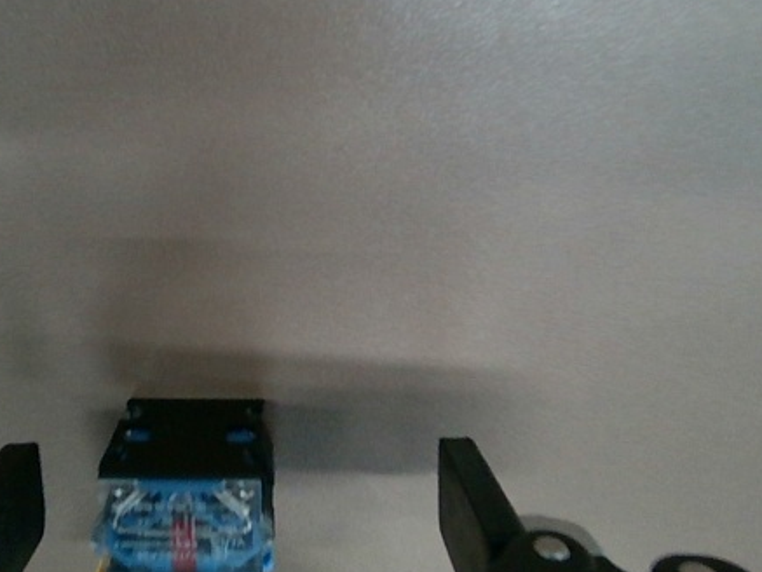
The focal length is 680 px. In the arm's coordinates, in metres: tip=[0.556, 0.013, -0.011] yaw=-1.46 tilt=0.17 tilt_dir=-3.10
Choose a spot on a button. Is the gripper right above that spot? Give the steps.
Button: at (182, 508)
Going straight down, the gripper lands at: (240, 452)
Gap right in the image: about -0.009 m
Gap up in the image: about 0.012 m (measured parallel to the ground, though from here the point appears below the landing spot)
Image right, in the arm's axes = (cos(yaw), sin(yaw)) = (cos(-1.46), sin(-1.46)) = (0.111, -0.994)
Image up, in the arm's axes = (-sin(yaw), cos(yaw)) = (0.994, 0.111)
Move = gap right * image right + gap up * image up = -0.009 * (0.111, -0.994) + 0.012 * (0.994, 0.111) = (0.011, 0.010) m
New position = tip + move = (0.556, 0.013) + (0.011, 0.010) = (0.567, 0.023) m
Length of the move = sqrt(0.011^2 + 0.010^2) = 0.015 m
Lined up (within 0.02 m)? 0.015 < 0.02, so yes
